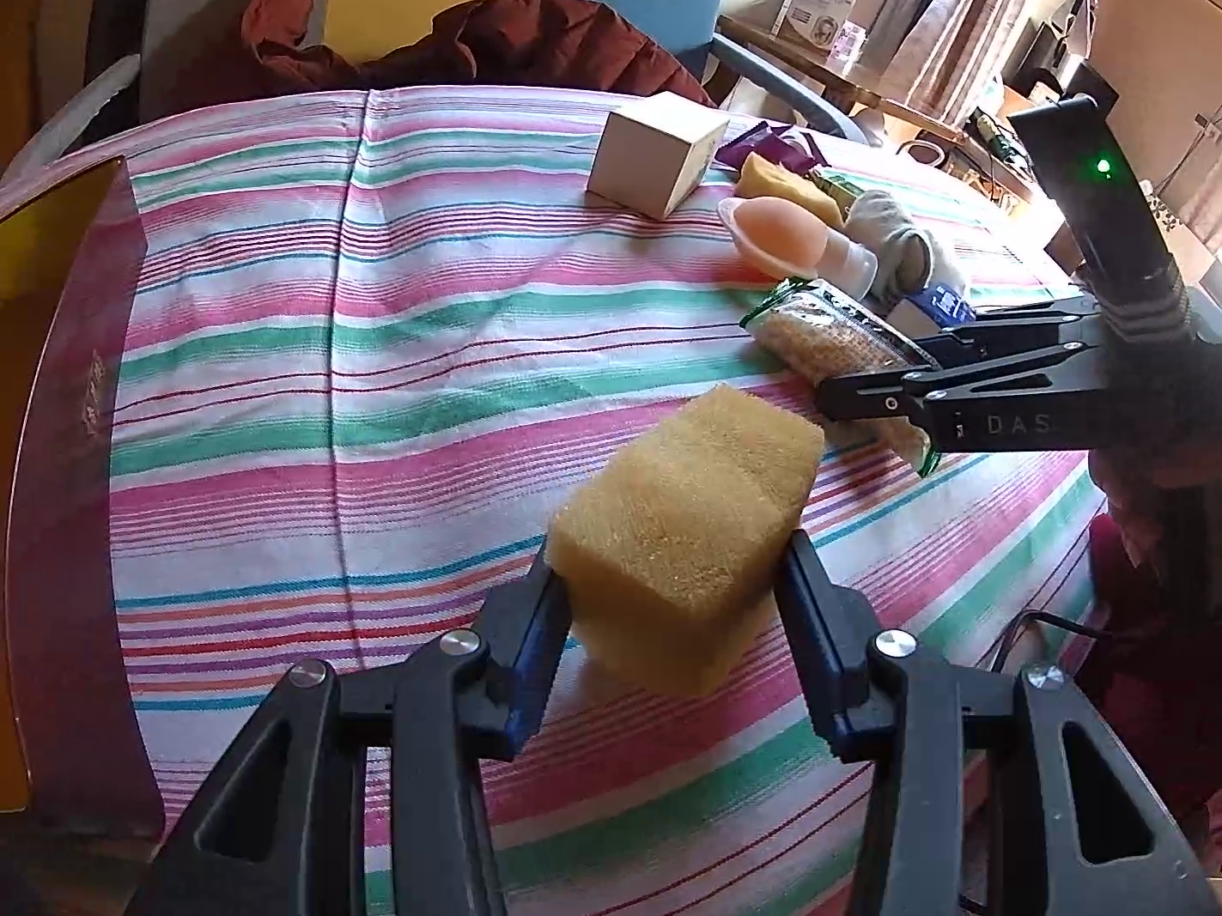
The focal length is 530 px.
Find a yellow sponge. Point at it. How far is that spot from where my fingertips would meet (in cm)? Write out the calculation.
Where the fingertips would meet: at (674, 538), depth ≈ 13.1 cm
Yellow sponge: at (665, 551), depth ≈ 9.1 cm
Ahead = object depth − fingertip depth = 9.1 − 13.1 = -4.0 cm
Right of the fingertips ≈ -0.1 cm
Down from the fingertips ≈ -0.8 cm
Total distance = √(ahead² + right² + down²) = √((-4.0)² + (-0.1)² + (-0.8)²) = 4.1 cm
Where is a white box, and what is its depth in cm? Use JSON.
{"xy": [655, 148], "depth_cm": 26.2}
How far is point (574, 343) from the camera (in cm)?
20.1
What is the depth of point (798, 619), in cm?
8.9
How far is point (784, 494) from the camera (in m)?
0.107
